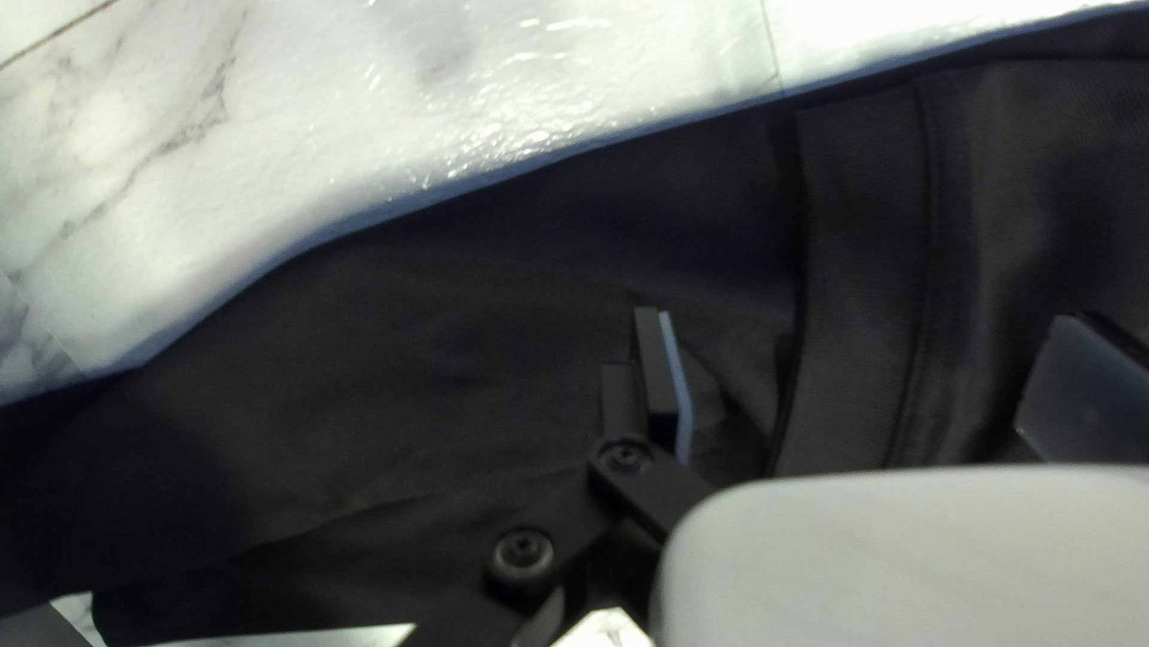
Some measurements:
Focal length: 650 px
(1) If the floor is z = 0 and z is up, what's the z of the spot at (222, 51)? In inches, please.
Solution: 0.0 inches.
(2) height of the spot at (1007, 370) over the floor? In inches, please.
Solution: 1.2 inches.
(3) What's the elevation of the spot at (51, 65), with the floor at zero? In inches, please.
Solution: 0.0 inches.
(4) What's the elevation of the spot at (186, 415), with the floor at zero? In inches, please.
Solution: 0.6 inches.
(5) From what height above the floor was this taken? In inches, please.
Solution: 7.8 inches.
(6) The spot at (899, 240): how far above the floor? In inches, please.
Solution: 0.9 inches.
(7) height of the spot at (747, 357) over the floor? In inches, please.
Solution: 0.8 inches.
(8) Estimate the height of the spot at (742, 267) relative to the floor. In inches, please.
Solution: 0.8 inches.
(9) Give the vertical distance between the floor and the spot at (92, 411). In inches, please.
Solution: 0.7 inches.
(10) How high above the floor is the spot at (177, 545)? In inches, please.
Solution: 0.9 inches.
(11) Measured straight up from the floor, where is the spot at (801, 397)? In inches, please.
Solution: 1.1 inches.
